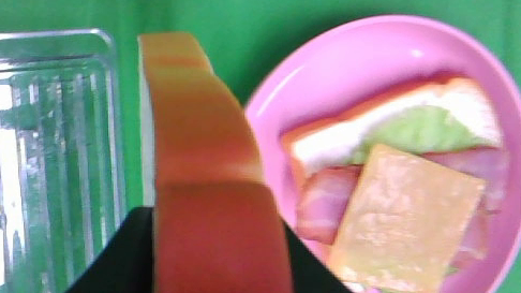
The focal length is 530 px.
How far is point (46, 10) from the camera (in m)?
0.284
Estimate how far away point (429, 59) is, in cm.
32.9
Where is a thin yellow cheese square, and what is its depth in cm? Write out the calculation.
Pixel: (412, 205)
Endpoints: (382, 288), (429, 161)
Apparent span = sqrt((429 - 382)**2 + (288 - 161)**2) = 135 px
True span ~ 7.9 cm
Depth = focal length * true span / apparent span = 530 * 7.9 / 135 = 31.0 cm
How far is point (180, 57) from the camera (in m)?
0.129
